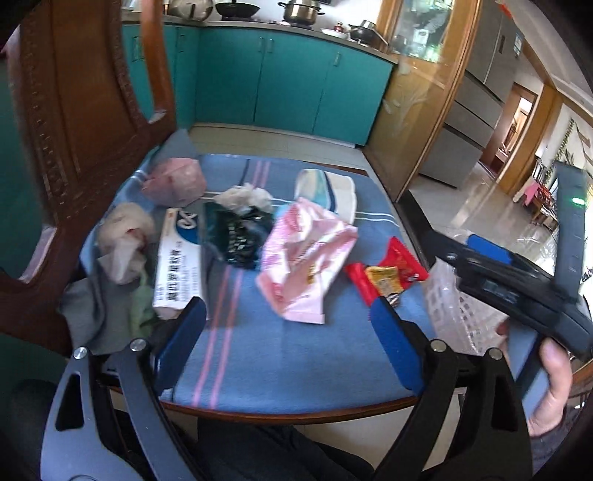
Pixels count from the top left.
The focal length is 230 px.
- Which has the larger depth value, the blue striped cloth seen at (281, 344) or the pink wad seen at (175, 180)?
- The pink wad, it's more distant.
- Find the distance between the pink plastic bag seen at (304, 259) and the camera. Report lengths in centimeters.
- Close to 22 cm.
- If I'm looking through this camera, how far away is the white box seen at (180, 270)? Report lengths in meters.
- 0.19 m, roughly.
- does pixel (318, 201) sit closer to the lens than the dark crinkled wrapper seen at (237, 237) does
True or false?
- False
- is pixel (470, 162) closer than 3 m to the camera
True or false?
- True
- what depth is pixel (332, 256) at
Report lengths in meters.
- 0.24 m or so.
